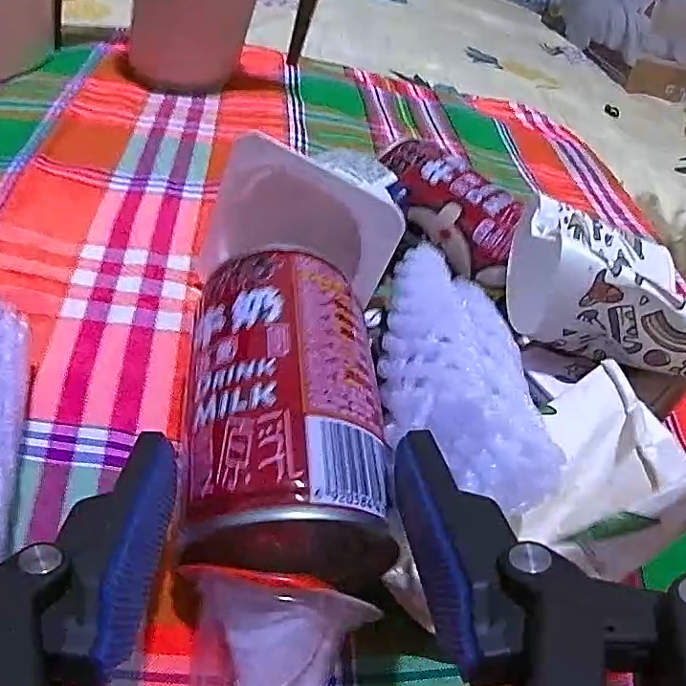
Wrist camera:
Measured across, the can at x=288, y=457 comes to 0.044 m.
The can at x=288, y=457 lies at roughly 0.110 m from the camera.
